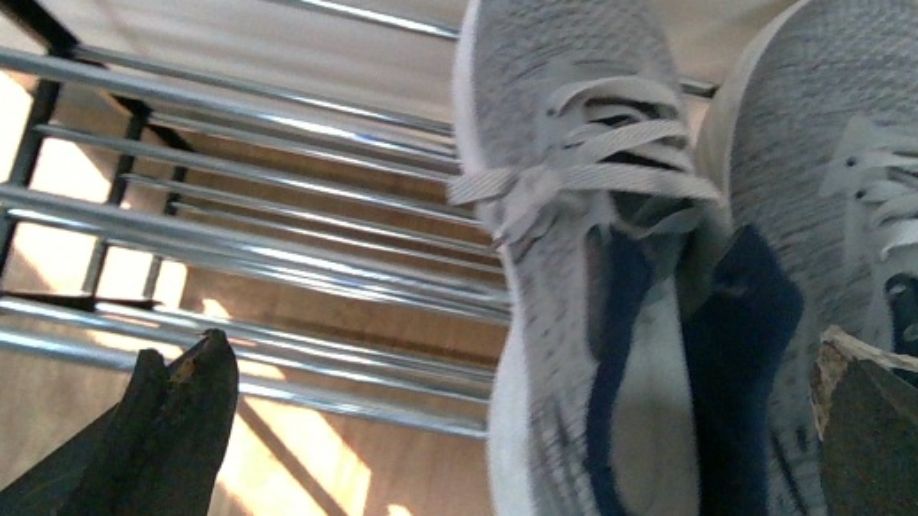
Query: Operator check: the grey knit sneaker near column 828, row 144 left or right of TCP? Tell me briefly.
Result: Right, that's it.
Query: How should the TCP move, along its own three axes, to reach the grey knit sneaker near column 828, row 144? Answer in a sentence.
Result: It's 0.124 m right, 0.036 m down and 0.150 m forward.
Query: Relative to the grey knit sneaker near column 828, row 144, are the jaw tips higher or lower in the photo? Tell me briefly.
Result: In the photo, the jaw tips appear lower than the grey knit sneaker near column 828, row 144.
